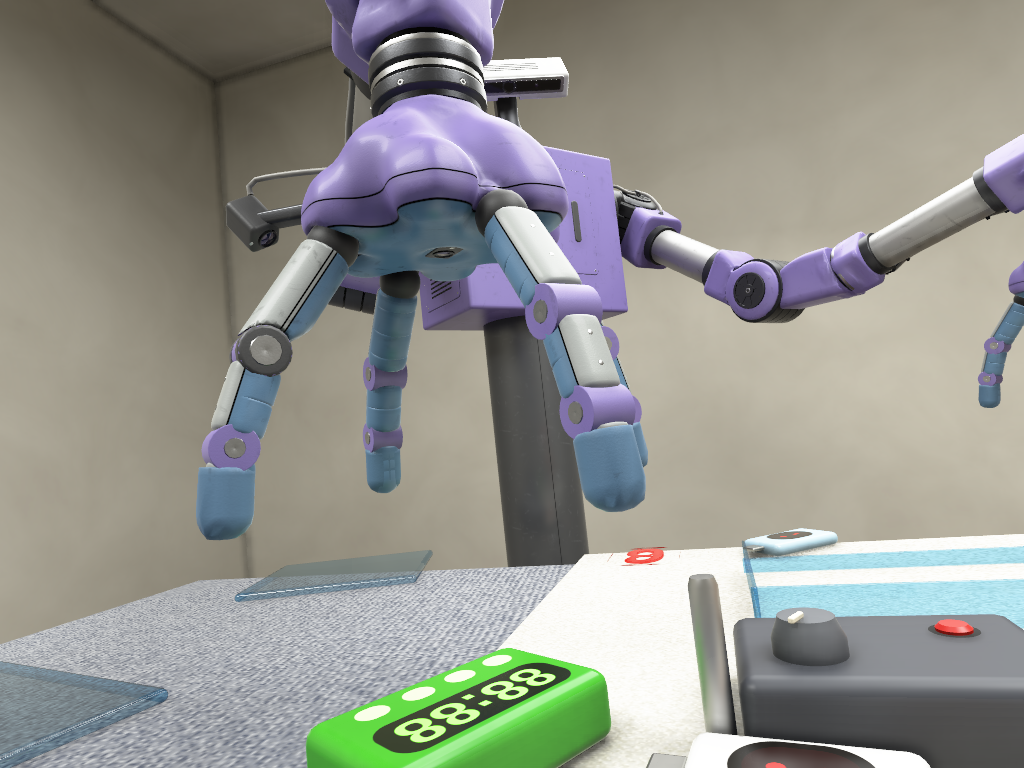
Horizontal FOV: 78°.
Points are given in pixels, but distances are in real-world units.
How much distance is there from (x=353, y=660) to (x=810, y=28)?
7.837ft

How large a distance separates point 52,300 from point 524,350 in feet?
5.637

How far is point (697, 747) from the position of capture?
10.78 inches

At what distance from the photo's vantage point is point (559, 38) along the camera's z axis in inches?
92.79

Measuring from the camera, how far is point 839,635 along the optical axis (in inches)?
11.68

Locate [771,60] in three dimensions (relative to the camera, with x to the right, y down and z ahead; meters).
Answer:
(0.869, -1.083, 2.130)

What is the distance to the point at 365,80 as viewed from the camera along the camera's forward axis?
380 mm

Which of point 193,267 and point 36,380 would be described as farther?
point 193,267

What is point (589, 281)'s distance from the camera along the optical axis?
3.778ft

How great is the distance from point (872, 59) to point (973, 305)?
0.845 meters

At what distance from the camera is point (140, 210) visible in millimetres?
2359

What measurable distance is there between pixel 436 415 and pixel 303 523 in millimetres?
731

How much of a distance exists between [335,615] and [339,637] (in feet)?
0.278

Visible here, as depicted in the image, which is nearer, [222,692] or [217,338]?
[222,692]

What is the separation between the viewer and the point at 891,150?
2.009 m

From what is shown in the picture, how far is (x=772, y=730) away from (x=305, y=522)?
2526mm

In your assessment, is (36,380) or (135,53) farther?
(135,53)

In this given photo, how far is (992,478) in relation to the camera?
1.887 metres

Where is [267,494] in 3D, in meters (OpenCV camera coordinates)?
(-1.016, 0.459, 2.644)

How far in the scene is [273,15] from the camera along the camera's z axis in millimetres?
2441

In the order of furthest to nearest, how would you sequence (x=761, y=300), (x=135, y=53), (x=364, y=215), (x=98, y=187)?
(x=135, y=53) → (x=98, y=187) → (x=761, y=300) → (x=364, y=215)

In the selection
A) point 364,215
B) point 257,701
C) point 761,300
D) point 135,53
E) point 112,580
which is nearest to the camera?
point 364,215

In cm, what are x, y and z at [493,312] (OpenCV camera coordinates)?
(-3.1, -12.0, 106.4)
